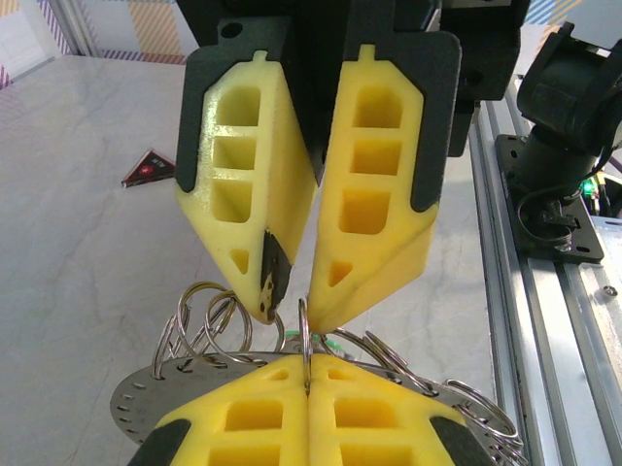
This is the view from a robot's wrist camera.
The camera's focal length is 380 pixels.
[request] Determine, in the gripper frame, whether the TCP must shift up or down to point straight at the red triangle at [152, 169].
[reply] down
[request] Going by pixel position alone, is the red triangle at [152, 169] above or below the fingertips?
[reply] above
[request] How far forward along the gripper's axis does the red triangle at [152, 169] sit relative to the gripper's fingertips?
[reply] 35cm
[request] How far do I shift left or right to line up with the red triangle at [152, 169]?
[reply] left by 17cm
